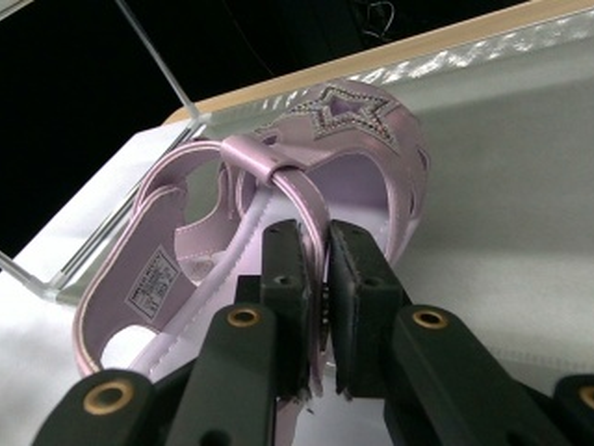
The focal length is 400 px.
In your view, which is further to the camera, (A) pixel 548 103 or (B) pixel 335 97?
(A) pixel 548 103

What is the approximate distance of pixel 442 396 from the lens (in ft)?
0.173

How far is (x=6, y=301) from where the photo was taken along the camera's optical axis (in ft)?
1.290

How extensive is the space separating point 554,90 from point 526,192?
8.0cm

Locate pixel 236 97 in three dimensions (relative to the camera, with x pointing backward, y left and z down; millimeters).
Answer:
(-489, 74, -153)

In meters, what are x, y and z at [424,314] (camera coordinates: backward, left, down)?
(-0.070, -0.022, 0.016)

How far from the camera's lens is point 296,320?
73 mm

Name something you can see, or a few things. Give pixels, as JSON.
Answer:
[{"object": "insole label", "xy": [147, 275]}]

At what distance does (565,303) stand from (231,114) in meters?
0.368

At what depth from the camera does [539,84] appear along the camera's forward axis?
243mm

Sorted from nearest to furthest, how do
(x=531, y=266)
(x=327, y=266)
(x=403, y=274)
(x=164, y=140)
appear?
(x=327, y=266) → (x=531, y=266) → (x=403, y=274) → (x=164, y=140)

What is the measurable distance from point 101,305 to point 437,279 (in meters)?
0.139

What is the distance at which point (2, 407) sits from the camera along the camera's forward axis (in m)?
0.272

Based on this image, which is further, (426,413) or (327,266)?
(327,266)

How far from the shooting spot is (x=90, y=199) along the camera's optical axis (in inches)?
18.80

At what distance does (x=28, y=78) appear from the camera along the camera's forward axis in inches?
32.97

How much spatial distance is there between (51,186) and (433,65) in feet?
2.890

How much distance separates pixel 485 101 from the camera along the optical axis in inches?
10.05
